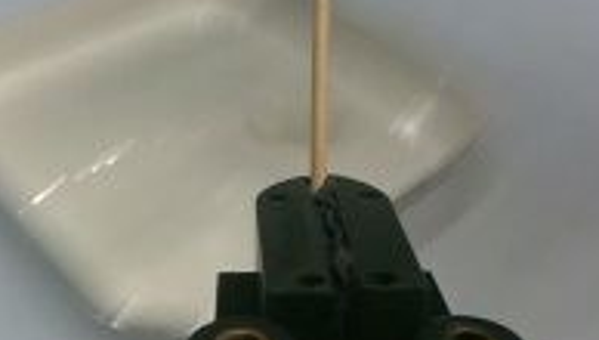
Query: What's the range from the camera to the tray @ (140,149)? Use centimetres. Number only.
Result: 22.1
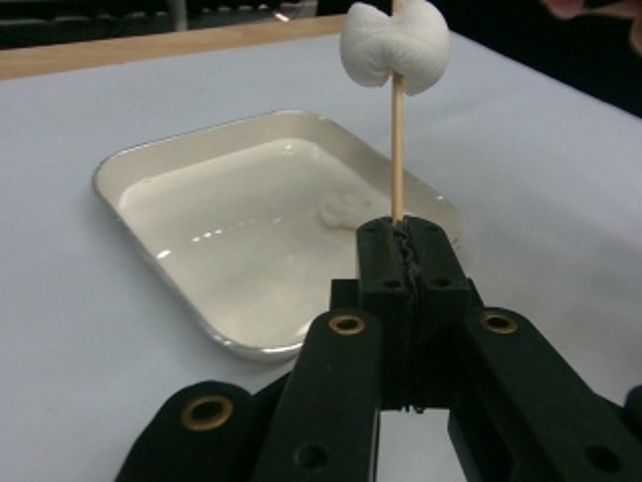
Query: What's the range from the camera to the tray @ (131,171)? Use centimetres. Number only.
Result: 23.7
